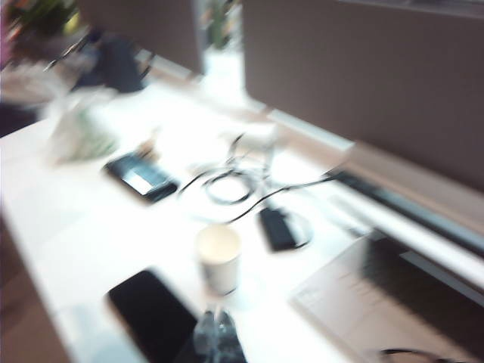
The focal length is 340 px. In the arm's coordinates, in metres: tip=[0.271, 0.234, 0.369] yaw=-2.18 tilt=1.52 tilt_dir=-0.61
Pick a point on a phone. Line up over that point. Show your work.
Phone: pixel (151, 310)
Where the gripper would land: below the image
Gap right in the image ≈ -0.143 m
Gap up in the image ≈ 0.235 m
Image right, in the arm's axes = (cos(yaw), sin(yaw)) = (cos(-2.18), sin(-2.18)) = (-0.572, -0.820)
Image up, in the arm's axes = (-sin(yaw), cos(yaw)) = (0.820, -0.572)
Move = gap right × image right + gap up × image up = -0.143 × (-0.572, -0.820) + 0.235 × (0.820, -0.572) = (0.274, -0.017) m
Goal = tip + move = (0.271, 0.234) + (0.274, -0.017) = (0.545, 0.217) m
Length of the move = √(0.274² + (-0.017)²) = 0.275 m
Lined up already (within 0.02 m)? 0.275 ≥ 0.02, so no
